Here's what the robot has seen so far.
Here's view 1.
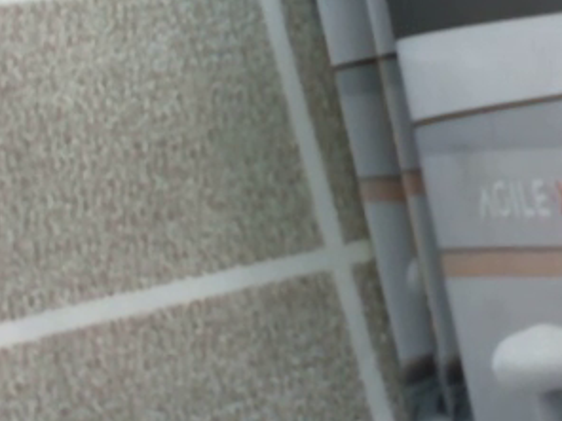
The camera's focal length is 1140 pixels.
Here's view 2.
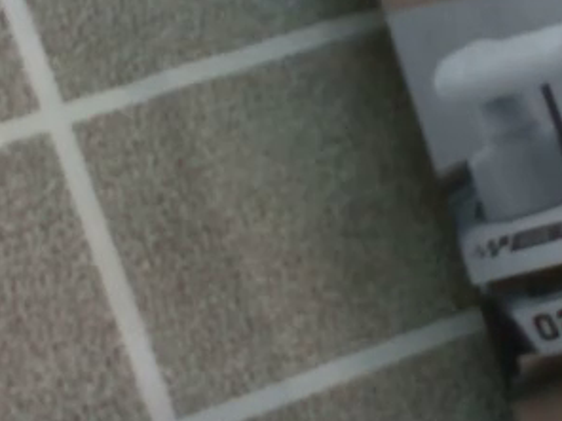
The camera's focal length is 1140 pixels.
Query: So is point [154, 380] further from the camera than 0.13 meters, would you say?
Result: No
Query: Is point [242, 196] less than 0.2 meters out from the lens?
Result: Yes
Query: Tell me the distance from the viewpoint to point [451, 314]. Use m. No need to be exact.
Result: 0.11
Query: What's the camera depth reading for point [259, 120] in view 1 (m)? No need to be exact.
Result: 0.11
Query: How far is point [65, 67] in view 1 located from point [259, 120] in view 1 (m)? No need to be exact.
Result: 0.02
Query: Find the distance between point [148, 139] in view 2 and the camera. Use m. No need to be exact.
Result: 0.10
